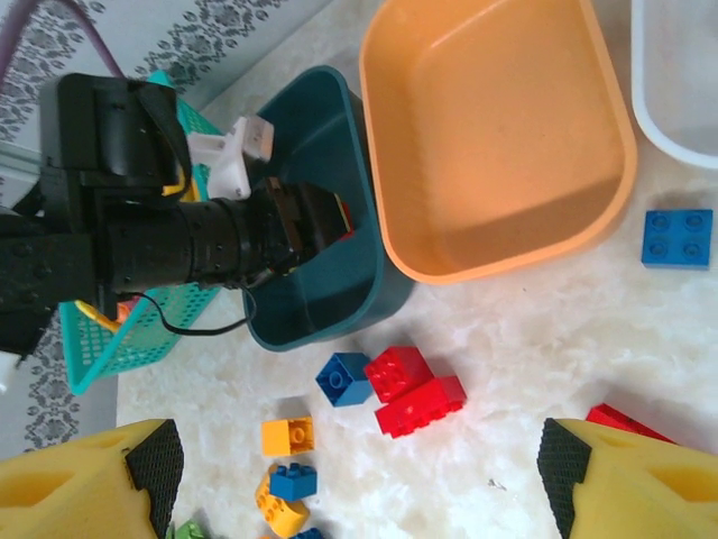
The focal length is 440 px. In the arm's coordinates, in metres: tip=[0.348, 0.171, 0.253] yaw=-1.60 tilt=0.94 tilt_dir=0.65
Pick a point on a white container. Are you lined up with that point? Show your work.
White container: at (674, 33)
Where the gripper would land if it went straight down: (613, 398)
Error right in the image: about 0.063 m
Error up in the image: about 0.221 m
Image right, in the arm's axes = (cos(yaw), sin(yaw)) = (cos(-1.60), sin(-1.60)) = (-0.029, -1.000)
Image up, in the arm's axes = (-sin(yaw), cos(yaw)) = (1.000, -0.029)
Move = error right * image right + error up * image up = 0.063 * (-0.029, -1.000) + 0.221 * (1.000, -0.029) = (0.219, -0.069) m
New position = tip + move = (0.348, 0.171) + (0.219, -0.069) = (0.567, 0.102) m
Length of the move = sqrt(0.219^2 + (-0.069)^2) = 0.230 m
Lined up (within 0.02 m)? 0.230 >= 0.02, so no
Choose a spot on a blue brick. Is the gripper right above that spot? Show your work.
Blue brick: at (293, 483)
Where the gripper would land if it went straight down: (613, 398)
Error right in the image: about -0.257 m
Error up in the image: about -0.079 m
Image right, in the arm's axes = (cos(yaw), sin(yaw)) = (cos(-1.60), sin(-1.60)) = (-0.029, -1.000)
Image up, in the arm's axes = (-sin(yaw), cos(yaw)) = (1.000, -0.029)
Move = error right * image right + error up * image up = -0.257 * (-0.029, -1.000) + (-0.079) * (1.000, -0.029) = (-0.072, 0.259) m
New position = tip + move = (0.348, 0.171) + (-0.072, 0.259) = (0.276, 0.430) m
Length of the move = sqrt((-0.072)^2 + 0.259^2) = 0.269 m
Lined up (within 0.02 m)? 0.269 >= 0.02, so no
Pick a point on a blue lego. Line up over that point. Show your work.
Blue lego: at (677, 235)
Where the gripper would land if it went straight down: (613, 398)
Error right in the image: about 0.046 m
Error up in the image: about 0.090 m
Image right, in the arm's axes = (cos(yaw), sin(yaw)) = (cos(-1.60), sin(-1.60)) = (-0.029, -1.000)
Image up, in the arm's axes = (-sin(yaw), cos(yaw)) = (1.000, -0.029)
Move = error right * image right + error up * image up = 0.046 * (-0.029, -1.000) + 0.090 * (1.000, -0.029) = (0.089, -0.049) m
New position = tip + move = (0.348, 0.171) + (0.089, -0.049) = (0.437, 0.122) m
Length of the move = sqrt(0.089^2 + (-0.049)^2) = 0.102 m
Lined up before moving (within 0.02 m)? 0.102 >= 0.02, so no
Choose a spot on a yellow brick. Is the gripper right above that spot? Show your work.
Yellow brick: at (285, 437)
Where the gripper would land if it went straight down: (613, 398)
Error right in the image: about -0.265 m
Error up in the image: about -0.040 m
Image right, in the arm's axes = (cos(yaw), sin(yaw)) = (cos(-1.60), sin(-1.60)) = (-0.029, -1.000)
Image up, in the arm's axes = (-sin(yaw), cos(yaw)) = (1.000, -0.029)
Move = error right * image right + error up * image up = -0.265 * (-0.029, -1.000) + (-0.040) * (1.000, -0.029) = (-0.032, 0.266) m
New position = tip + move = (0.348, 0.171) + (-0.032, 0.266) = (0.316, 0.437) m
Length of the move = sqrt((-0.032)^2 + 0.266^2) = 0.268 m
Lined up (within 0.02 m)? 0.268 >= 0.02, so no
